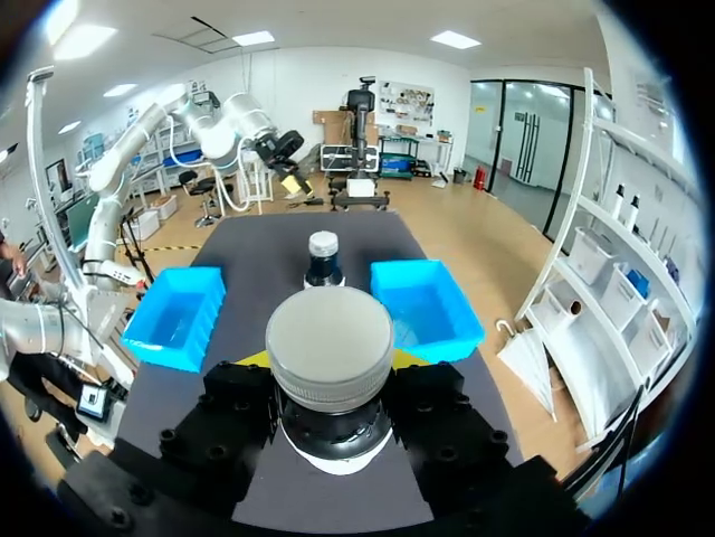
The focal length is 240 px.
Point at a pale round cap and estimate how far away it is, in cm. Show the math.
Pixel: (324, 241)
Opposite edges: (308, 243), (337, 243)
Size in pixels = 337 - 308 = 29 px
Physical size ≈ 4.1 cm
Depth = focal length · physical size / size in pixels = 240 · 4.1 / 29 = 33.9 cm
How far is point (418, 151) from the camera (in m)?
4.216
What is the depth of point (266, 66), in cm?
295.4
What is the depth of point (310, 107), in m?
3.567
